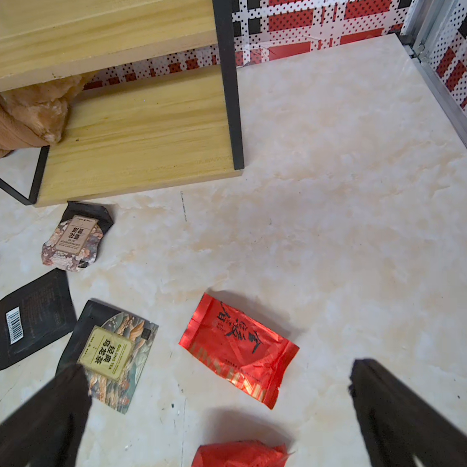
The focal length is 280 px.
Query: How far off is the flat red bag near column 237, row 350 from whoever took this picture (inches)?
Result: Roughly 10.5 inches.
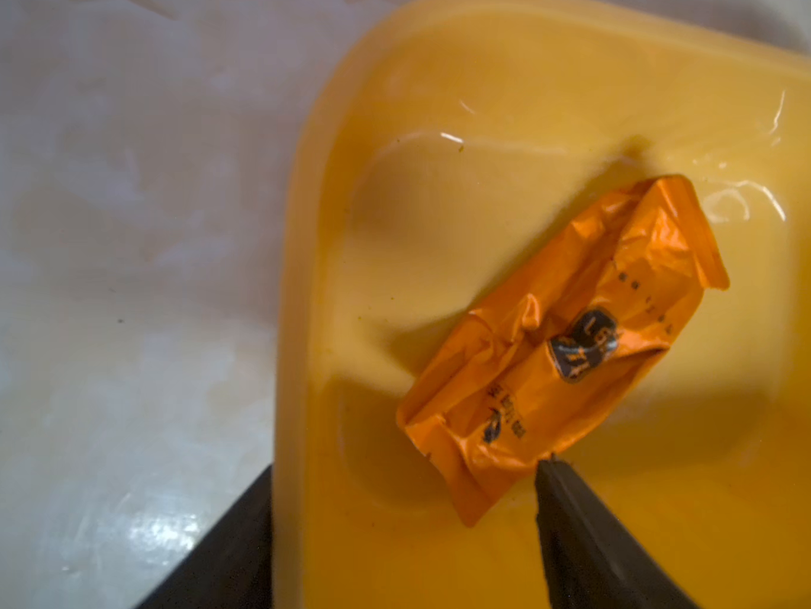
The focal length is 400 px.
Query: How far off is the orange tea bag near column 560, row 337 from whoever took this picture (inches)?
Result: Roughly 5.3 inches.
